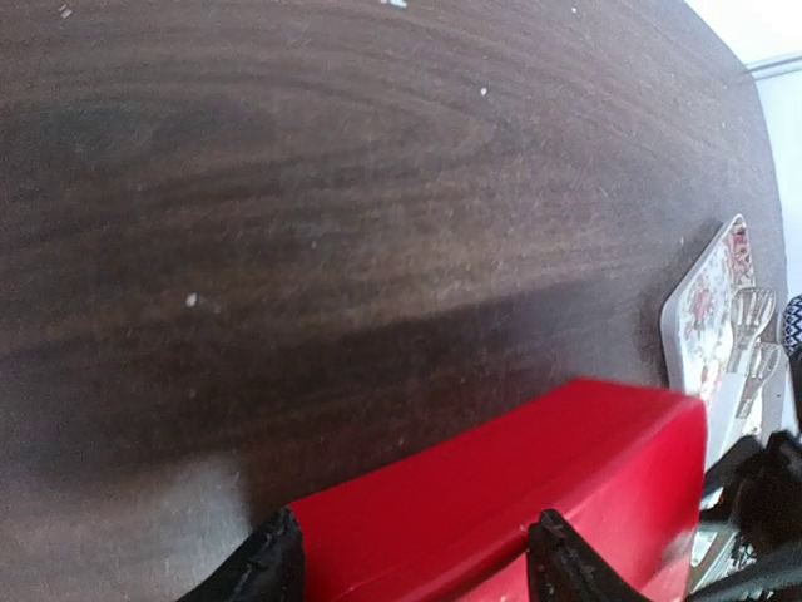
How far does the camera sit from the floral tray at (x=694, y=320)? A rough figure will do. about 272 millimeters
The floral tray, relative to the gripper: left side or right side? right
